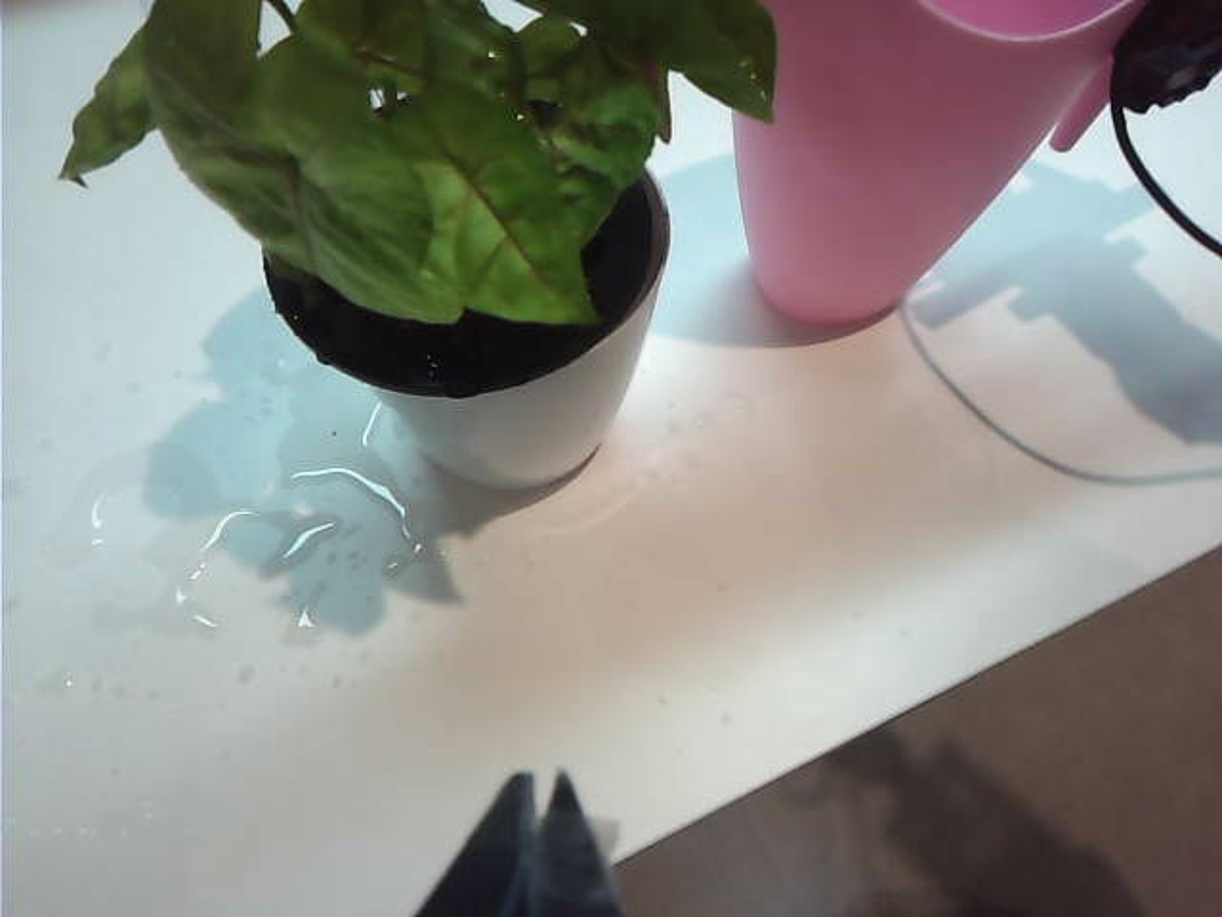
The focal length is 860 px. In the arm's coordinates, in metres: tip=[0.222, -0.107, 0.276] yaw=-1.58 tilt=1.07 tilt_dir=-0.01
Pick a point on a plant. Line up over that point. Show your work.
Plant: pixel (518, 383)
Where the gripper would land: below the picture
Gap right in the picture: about -0.027 m
Gap up in the picture: about 0.150 m
Picture right, in the arm's axes = (cos(yaw), sin(yaw)) = (cos(-1.58), sin(-1.58)) = (-0.009, -1.000)
Picture up, in the arm's axes = (-sin(yaw), cos(yaw)) = (1.000, -0.009)
Move = gap right * picture right + gap up * picture up = -0.027 * (-0.009, -1.000) + 0.150 * (1.000, -0.009) = (0.150, 0.026) m
New position = tip + move = (0.222, -0.107) + (0.150, 0.026) = (0.372, -0.081) m
Length of the move = sqrt(0.150^2 + 0.026^2) = 0.152 m
Lined up before the move (within 0.02 m)? 0.152 >= 0.02, so no
